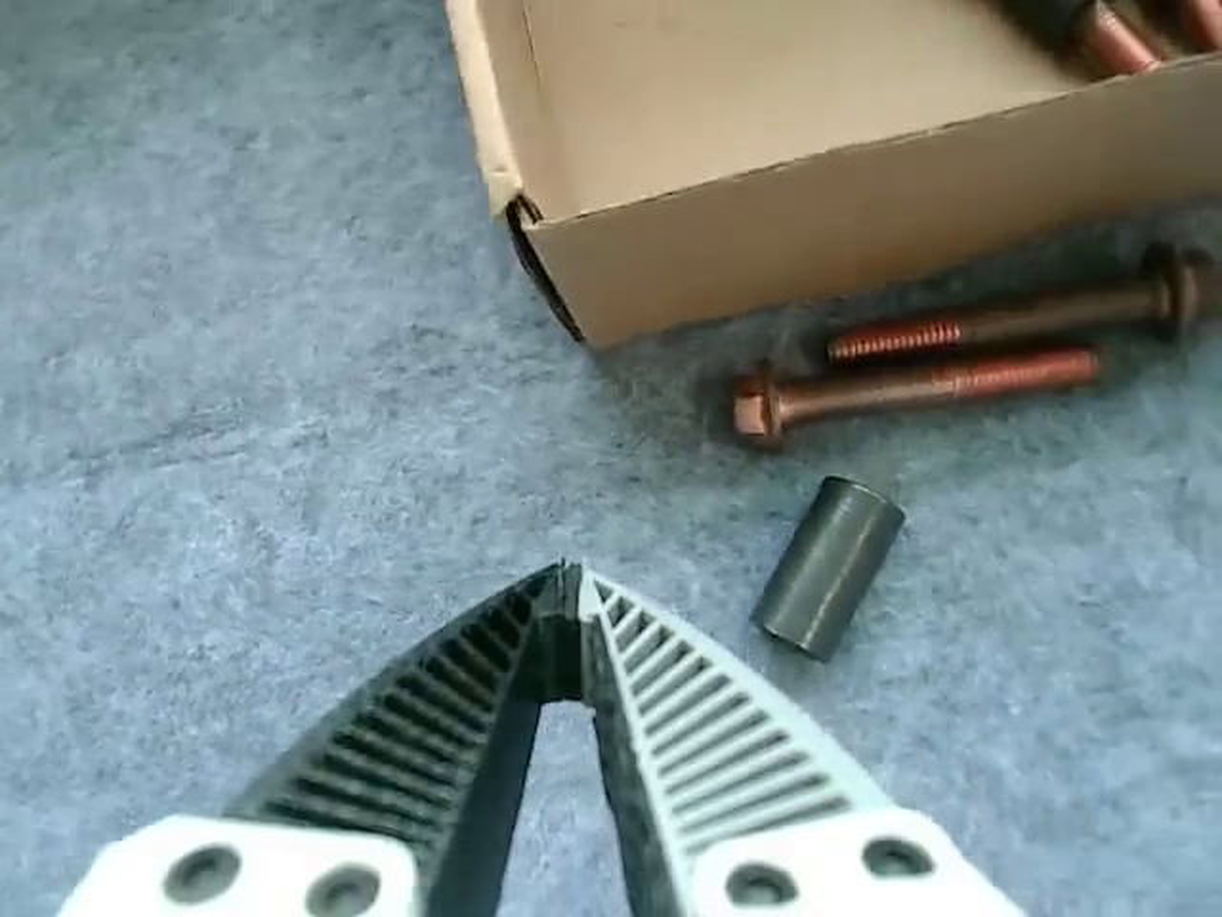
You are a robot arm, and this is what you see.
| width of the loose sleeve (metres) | 0.017 |
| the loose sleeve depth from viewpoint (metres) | 0.165 |
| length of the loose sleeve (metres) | 0.034 |
